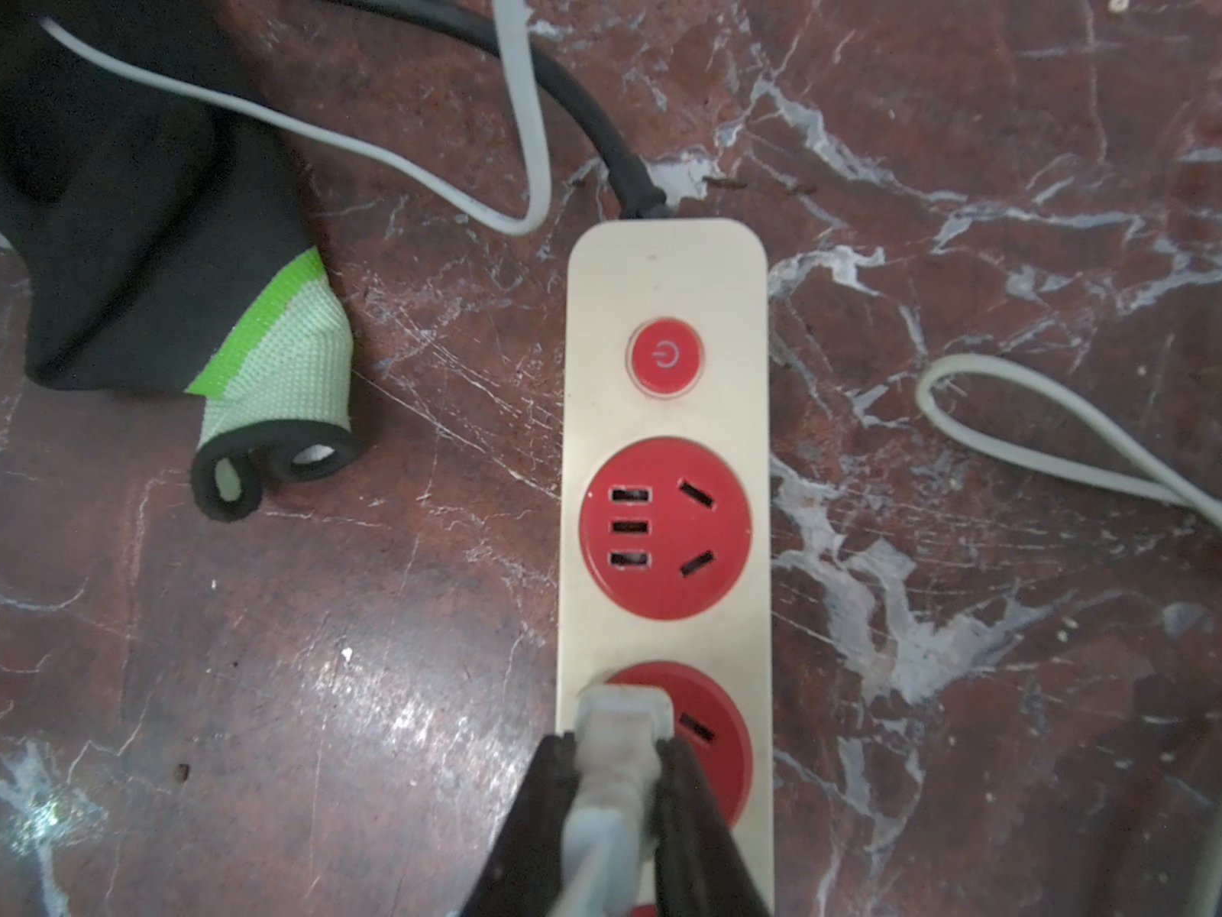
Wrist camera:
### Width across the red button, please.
1.7cm

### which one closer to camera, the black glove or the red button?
The red button

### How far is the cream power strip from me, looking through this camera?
11.7cm

